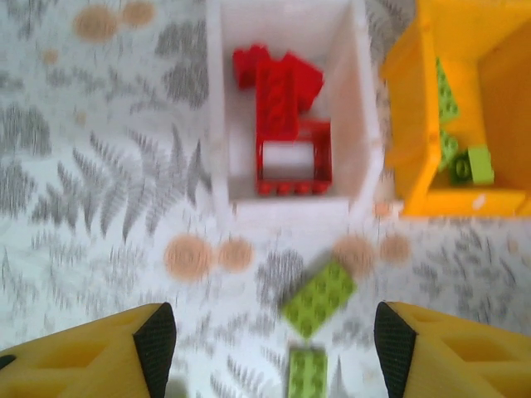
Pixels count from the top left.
(1) To get rid of the yellow bin @ (479, 37) with a single half-width crop, which side should I cut away, left or right?
Solution: right
(2) If I widen the canvas only on the side where the lime green brick @ (478, 153) lies relative to the gripper, do I extend the right or left edge?
Solution: right
